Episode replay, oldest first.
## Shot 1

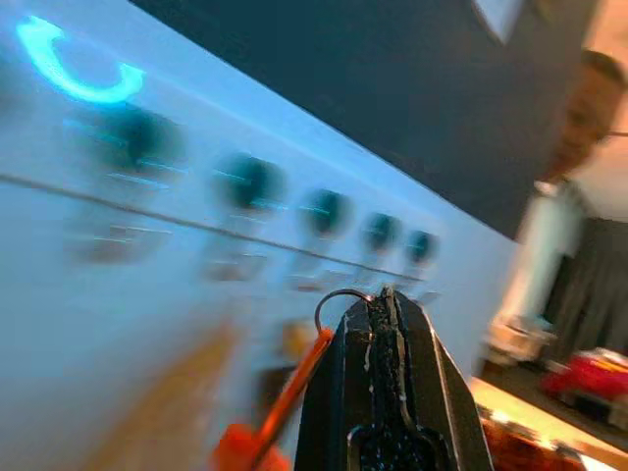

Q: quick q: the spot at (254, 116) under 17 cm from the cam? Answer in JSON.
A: {"estimate": true}
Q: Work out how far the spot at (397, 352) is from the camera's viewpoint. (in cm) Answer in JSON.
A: {"estimate_cm": 7.8}
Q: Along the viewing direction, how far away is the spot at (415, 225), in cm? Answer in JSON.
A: {"estimate_cm": 22.7}
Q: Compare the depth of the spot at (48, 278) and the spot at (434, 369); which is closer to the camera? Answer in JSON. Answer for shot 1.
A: {"estimate": "spot at (434, 369)"}
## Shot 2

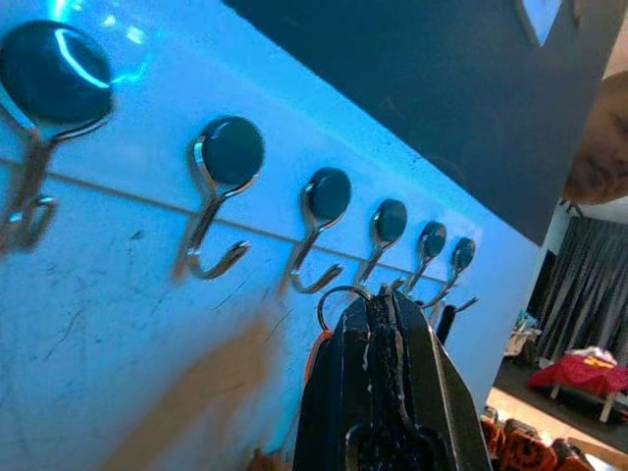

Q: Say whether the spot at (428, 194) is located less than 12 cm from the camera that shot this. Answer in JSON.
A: {"estimate": false}
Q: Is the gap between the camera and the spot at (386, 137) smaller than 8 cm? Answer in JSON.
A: {"estimate": false}
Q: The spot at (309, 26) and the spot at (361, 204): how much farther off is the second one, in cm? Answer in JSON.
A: {"estimate_cm": 3.8}
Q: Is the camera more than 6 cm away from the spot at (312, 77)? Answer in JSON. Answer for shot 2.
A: {"estimate": true}
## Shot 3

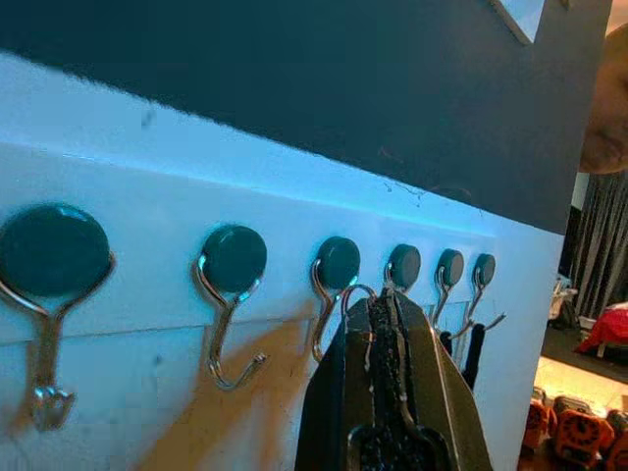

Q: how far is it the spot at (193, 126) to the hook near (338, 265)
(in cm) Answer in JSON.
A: {"estimate_cm": 6.1}
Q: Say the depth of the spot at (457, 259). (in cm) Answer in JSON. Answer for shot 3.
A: {"estimate_cm": 19.4}
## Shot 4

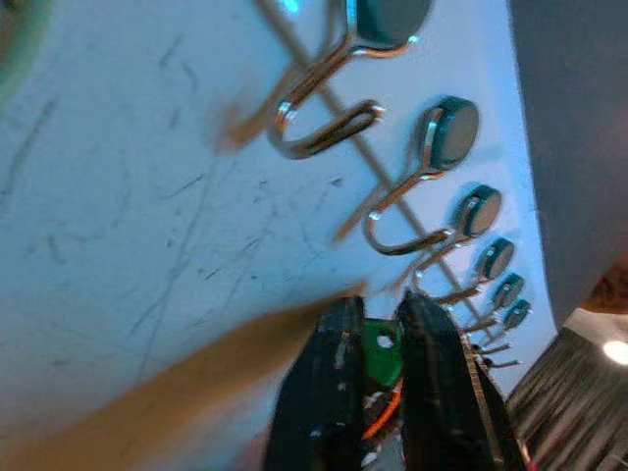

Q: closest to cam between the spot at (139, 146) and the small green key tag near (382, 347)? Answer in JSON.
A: {"estimate": "spot at (139, 146)"}
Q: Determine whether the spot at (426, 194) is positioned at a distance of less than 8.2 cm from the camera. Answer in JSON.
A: {"estimate": false}
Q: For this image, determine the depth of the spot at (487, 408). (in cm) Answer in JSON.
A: {"estimate_cm": 7.4}
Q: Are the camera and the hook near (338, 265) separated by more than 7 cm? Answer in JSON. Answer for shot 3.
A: {"estimate": true}
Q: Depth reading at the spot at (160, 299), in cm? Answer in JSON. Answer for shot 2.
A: {"estimate_cm": 10.9}
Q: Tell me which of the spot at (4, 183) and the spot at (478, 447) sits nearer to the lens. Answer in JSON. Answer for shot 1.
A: {"estimate": "spot at (478, 447)"}
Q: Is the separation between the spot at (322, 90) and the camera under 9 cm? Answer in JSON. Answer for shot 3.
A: {"estimate": false}
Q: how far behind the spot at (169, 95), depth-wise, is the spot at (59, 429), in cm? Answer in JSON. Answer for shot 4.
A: {"estimate_cm": 2.0}
